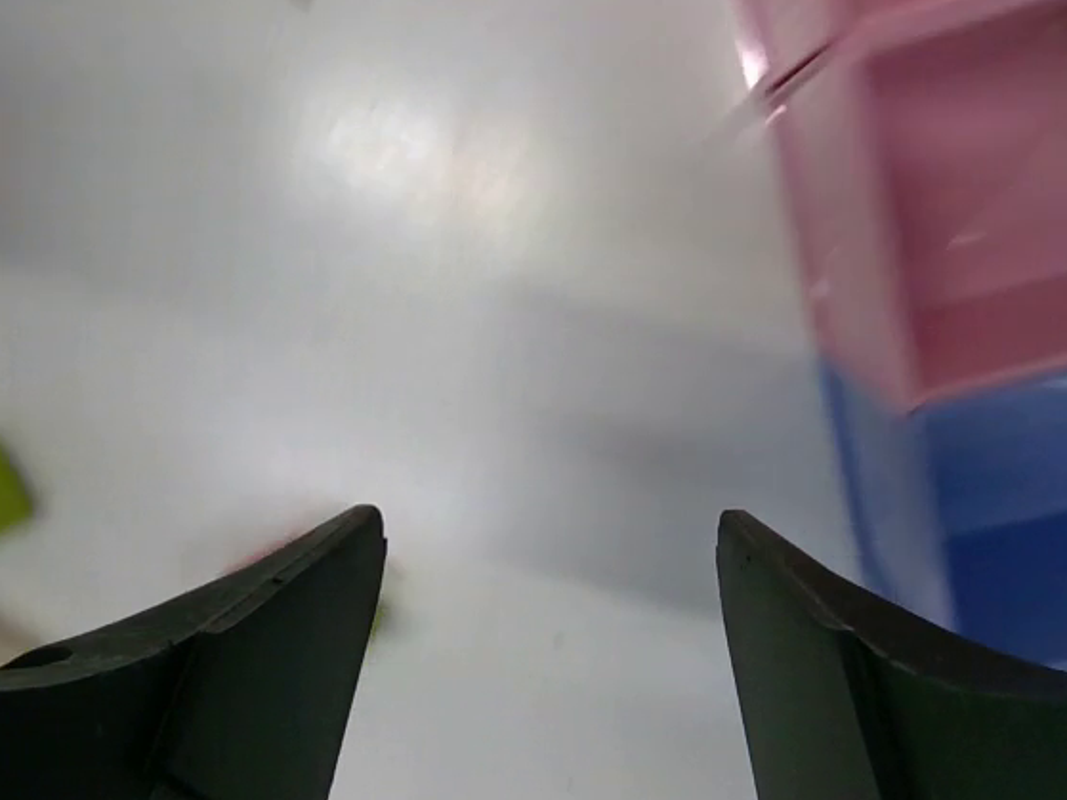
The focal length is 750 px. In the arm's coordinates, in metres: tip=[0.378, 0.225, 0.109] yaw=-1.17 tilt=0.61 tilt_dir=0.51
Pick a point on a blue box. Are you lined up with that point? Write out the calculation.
Blue box: at (1010, 505)
Spot straight below the gripper: (582, 413)
Gap right in the picture ≈ 0.135 m
Gap up in the picture ≈ -0.027 m
Picture right, in the arm's axes = (cos(yaw), sin(yaw)) = (cos(-1.17), sin(-1.17)) = (0.390, -0.921)
Picture up, in the arm's axes = (-sin(yaw), cos(yaw)) = (0.921, 0.390)
Move = gap right * picture right + gap up * picture up = 0.135 * (0.390, -0.921) + (-0.027) * (0.921, 0.390) = (0.028, -0.135) m
Goal = tip + move = (0.378, 0.225) + (0.028, -0.135) = (0.406, 0.090) m
Distance to move = sqrt(0.028^2 + (-0.135)^2) = 0.138 m
Lined up (within 0.02 m)? 0.138 >= 0.02, so no
